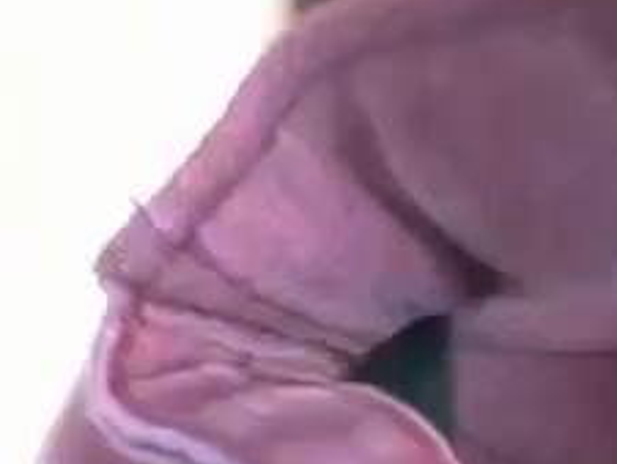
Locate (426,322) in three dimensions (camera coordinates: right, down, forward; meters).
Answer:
(0.013, 0.010, 0.101)

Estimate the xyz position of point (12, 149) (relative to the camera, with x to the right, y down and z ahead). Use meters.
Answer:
(-0.089, -0.026, 0.310)

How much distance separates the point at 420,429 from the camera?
8.1cm

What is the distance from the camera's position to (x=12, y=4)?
0.313 metres

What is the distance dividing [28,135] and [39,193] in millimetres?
19

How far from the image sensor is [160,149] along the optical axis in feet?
0.940

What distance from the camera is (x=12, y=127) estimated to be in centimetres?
31.1

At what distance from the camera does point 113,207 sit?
0.961ft

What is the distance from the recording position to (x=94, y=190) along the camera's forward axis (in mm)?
296

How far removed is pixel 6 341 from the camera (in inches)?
12.11

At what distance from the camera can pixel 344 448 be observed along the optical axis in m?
0.072

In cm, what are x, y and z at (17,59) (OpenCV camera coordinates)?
(-8.8, -5.5, 31.1)

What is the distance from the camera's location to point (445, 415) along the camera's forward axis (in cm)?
9.3
